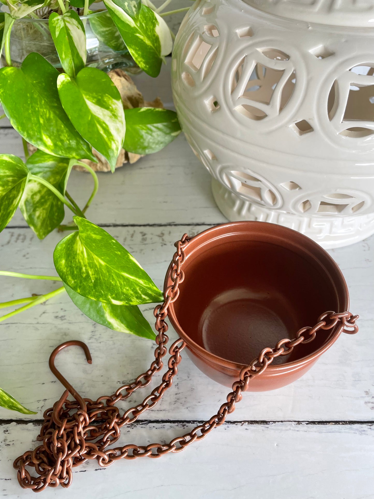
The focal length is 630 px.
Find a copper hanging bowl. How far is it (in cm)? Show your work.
Position in the image: (254, 299)
Edges: (173, 326), (341, 272)
Size in the image = √((341 − 173)² + (326 − 272)²) = 176 px
Real size ≈ 13.6 cm
Depth = focal length × real size ÷ size in the image = 630 × 13.6 ÷ 176 = 48.7 cm
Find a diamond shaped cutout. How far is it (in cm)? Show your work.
Position in the image: (197, 54)
Edges: (191, 68), (203, 40)
Size in the image = √((203 − 191)² + (68 − 40)²) = 30 px
Real size ≈ 2.4 cm
Depth = focal length × real size ÷ size in the image = 630 × 2.4 ÷ 30 = 50.4 cm
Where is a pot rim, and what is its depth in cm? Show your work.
Position in the image: (270, 368)
Edges: (169, 318), (346, 282)
Size in the image = √((346 − 169)² + (318 − 282)²) = 181 px
Real size ≈ 11.5 cm
Depth = focal length × real size ÷ size in the image = 630 × 11.5 ÷ 181 = 40.0 cm
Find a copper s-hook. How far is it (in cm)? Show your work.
Position in the image: (66, 382)
Edges: (65, 426), (71, 340)
Size in the image = √((71 − 65)² + (426 − 340)²) = 86 px
Real size ≈ 6.3 cm
Depth = focal length × real size ÷ size in the image = 630 × 6.3 ÷ 86 = 46.2 cm
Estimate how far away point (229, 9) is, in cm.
43.9
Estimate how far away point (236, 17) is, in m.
0.432
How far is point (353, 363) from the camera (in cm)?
47.4
